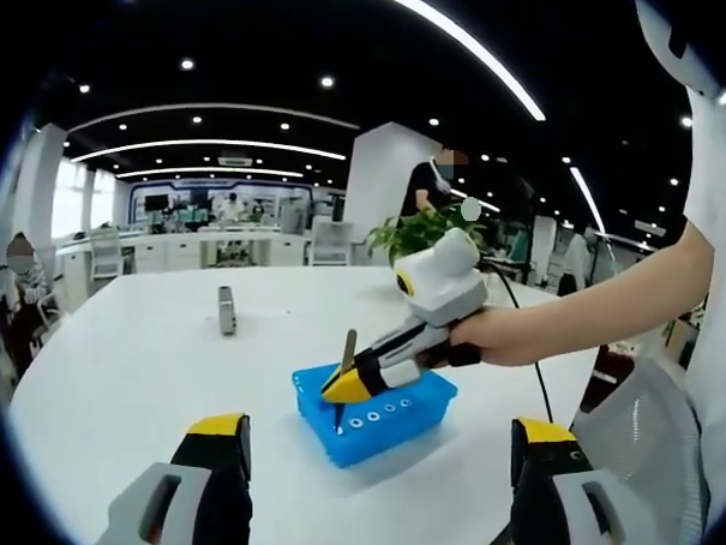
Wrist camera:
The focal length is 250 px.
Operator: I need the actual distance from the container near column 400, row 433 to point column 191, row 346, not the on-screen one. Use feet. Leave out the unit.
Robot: 1.3
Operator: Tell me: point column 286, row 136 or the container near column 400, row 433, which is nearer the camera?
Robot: container near column 400, row 433
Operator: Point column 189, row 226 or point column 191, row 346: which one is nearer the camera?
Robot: point column 191, row 346
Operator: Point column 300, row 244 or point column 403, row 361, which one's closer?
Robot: point column 403, row 361
